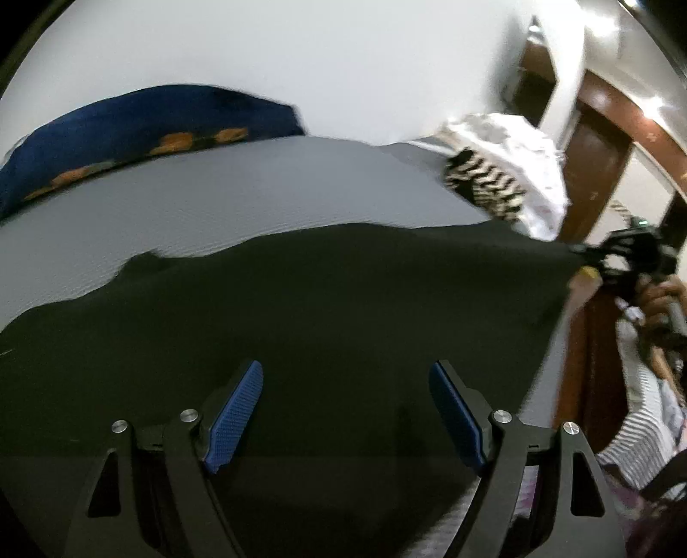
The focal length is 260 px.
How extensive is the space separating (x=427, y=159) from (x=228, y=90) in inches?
23.37

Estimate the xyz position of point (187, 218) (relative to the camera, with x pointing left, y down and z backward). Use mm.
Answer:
(151, -67, -216)

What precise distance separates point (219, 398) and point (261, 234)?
17.5 cm

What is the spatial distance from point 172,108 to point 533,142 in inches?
51.80

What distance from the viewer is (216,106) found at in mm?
310

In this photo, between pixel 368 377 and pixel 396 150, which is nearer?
pixel 368 377

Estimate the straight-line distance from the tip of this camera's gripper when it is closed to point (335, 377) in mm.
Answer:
14

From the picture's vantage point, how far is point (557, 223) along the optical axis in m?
0.767

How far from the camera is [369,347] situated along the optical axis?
151mm

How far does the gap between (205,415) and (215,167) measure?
0.336m

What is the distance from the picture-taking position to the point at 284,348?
13.7cm

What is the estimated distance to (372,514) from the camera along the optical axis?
8.8 centimetres

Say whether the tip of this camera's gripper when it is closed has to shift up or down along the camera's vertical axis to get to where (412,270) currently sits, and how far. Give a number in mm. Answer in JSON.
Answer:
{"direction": "up", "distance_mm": 48}

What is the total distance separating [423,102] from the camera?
682mm

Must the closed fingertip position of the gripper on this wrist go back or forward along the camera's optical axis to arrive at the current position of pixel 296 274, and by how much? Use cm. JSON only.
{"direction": "forward", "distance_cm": 3.6}

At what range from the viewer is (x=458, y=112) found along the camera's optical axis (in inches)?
31.75

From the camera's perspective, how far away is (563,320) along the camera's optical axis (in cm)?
27.7

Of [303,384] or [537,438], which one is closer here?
[537,438]

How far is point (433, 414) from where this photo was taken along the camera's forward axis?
0.131 meters

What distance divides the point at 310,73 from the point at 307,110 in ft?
0.306

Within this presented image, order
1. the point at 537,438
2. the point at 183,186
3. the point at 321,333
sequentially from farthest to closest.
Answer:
the point at 183,186, the point at 321,333, the point at 537,438

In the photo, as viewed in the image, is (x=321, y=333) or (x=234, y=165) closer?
(x=321, y=333)

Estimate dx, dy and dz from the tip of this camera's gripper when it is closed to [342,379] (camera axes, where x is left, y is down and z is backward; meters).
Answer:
(0.001, 0.014, -0.005)

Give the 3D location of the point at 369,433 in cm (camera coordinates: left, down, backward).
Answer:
(-1.3, 7.4, -11.9)

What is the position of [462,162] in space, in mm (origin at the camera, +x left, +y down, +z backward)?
(-352, -374, -663)

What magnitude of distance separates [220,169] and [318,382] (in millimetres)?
310

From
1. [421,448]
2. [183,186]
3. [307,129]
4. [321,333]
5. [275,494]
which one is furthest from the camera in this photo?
[307,129]
